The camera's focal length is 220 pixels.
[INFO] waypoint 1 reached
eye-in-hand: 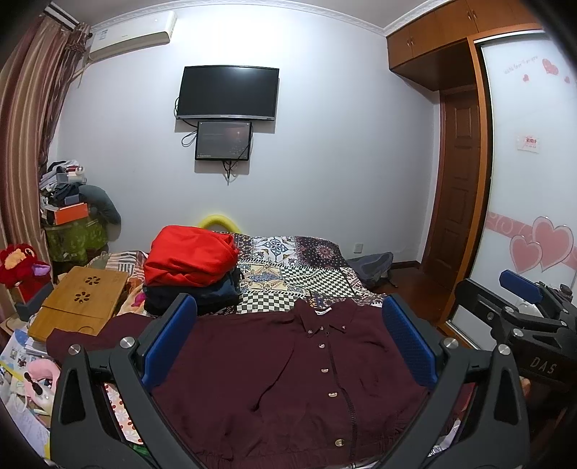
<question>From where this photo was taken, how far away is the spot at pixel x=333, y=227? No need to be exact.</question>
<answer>189cm</answer>
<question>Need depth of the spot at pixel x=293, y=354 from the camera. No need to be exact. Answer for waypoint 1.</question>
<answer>41cm</answer>
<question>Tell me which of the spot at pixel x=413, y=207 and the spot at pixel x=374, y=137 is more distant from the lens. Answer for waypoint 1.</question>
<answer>the spot at pixel x=413, y=207</answer>
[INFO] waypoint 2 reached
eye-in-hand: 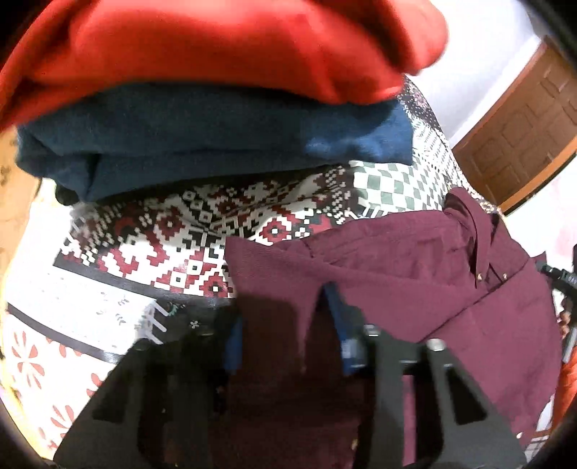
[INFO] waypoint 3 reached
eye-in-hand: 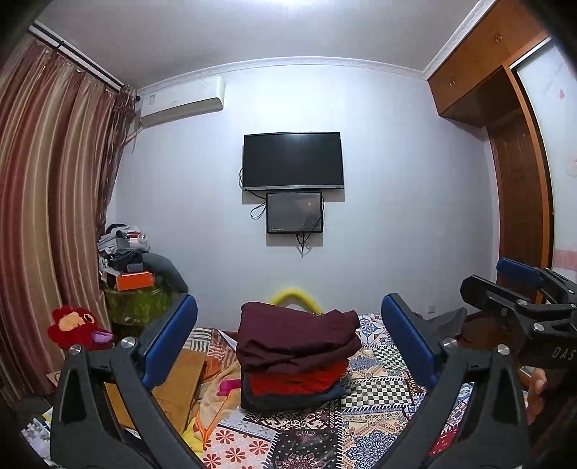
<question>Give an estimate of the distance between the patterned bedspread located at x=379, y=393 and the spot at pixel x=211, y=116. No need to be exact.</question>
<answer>202cm</answer>
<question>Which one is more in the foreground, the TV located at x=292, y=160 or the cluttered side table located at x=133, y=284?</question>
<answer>the cluttered side table</answer>
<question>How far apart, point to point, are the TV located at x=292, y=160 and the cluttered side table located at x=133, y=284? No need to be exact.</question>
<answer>140cm</answer>
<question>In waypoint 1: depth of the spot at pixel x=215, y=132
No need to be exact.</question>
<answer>138cm</answer>
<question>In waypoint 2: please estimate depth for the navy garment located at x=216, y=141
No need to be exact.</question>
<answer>8cm</answer>
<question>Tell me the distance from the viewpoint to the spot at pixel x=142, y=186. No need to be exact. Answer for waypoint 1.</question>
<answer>141cm</answer>
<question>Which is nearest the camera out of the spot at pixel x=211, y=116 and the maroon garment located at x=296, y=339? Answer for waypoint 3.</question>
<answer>the maroon garment located at x=296, y=339</answer>
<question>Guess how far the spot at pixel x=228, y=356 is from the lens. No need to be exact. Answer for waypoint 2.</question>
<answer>6cm</answer>
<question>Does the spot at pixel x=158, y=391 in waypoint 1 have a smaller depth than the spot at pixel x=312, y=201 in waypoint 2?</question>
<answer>no</answer>
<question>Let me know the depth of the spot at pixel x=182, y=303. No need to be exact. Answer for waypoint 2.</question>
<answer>12cm</answer>
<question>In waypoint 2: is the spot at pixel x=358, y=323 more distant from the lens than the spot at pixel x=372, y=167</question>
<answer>no</answer>
